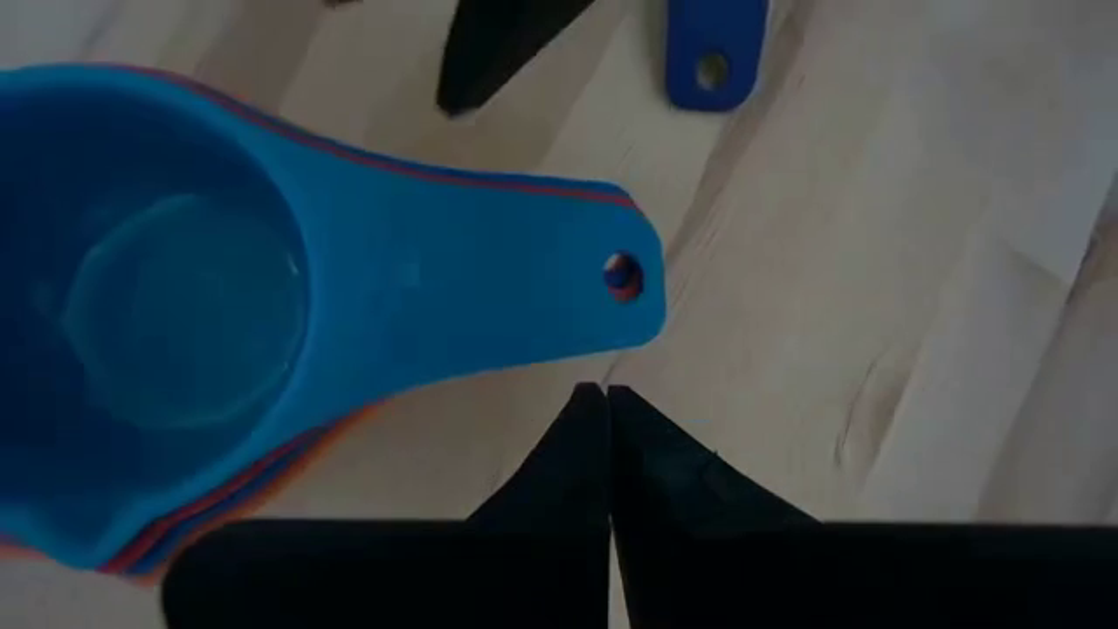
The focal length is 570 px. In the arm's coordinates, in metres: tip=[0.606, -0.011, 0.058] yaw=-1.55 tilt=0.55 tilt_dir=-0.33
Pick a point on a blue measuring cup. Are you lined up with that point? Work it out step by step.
Blue measuring cup: at (262, 273)
Spot straight below the gripper: (558, 417)
Error right in the image ≈ -0.073 m
Error up in the image ≈ 0.033 m
Image right, in the arm's axes = (cos(yaw), sin(yaw)) = (cos(-1.55), sin(-1.55)) = (0.021, -1.000)
Image up, in the arm's axes = (-sin(yaw), cos(yaw)) = (1.000, 0.021)
Move = error right · image right + error up · image up = -0.073 · (0.021, -1.000) + 0.033 · (1.000, 0.021) = (0.031, 0.074) m
New position = tip + move = (0.606, -0.011) + (0.031, 0.074) = (0.637, 0.063) m
Length of the move = √(0.031² + 0.074²) = 0.080 m
Lined up (within 0.02 m)? 0.080 ≥ 0.02, so no
